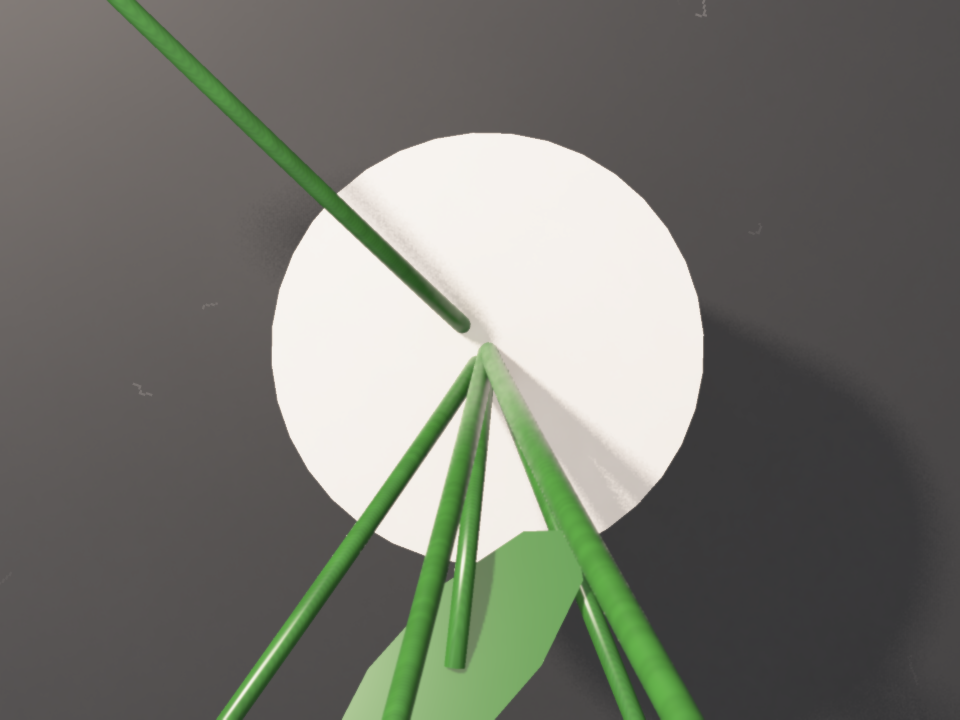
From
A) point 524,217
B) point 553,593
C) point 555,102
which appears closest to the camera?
point 553,593

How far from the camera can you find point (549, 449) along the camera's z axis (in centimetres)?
28.2

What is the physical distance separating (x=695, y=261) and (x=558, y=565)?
0.155 meters

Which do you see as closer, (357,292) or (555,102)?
(357,292)

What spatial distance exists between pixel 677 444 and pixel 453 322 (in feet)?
0.182

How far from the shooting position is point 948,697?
0.518m

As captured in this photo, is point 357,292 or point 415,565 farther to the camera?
point 415,565

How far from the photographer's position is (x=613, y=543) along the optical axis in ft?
1.695

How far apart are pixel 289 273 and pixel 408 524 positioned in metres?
0.060

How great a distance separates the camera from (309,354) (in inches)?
16.98

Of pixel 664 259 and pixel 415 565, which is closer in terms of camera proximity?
pixel 664 259

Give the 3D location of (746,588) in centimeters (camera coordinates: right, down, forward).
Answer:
(6.9, 5.9, 51.7)

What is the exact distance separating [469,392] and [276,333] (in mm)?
78

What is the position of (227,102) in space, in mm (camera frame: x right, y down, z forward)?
(-48, -49, 383)

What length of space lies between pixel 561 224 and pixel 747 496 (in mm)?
119

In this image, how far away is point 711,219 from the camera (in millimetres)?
514

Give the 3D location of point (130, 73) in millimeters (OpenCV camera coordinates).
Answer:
(-90, -74, 513)

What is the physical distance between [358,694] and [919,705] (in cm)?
20.1

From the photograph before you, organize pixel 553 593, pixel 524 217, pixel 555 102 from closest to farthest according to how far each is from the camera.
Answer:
pixel 553 593 → pixel 524 217 → pixel 555 102

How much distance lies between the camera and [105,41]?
0.513 meters

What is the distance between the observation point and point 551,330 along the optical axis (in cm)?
43.1

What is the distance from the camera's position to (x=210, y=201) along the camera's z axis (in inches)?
20.25

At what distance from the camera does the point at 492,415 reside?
0.432 m
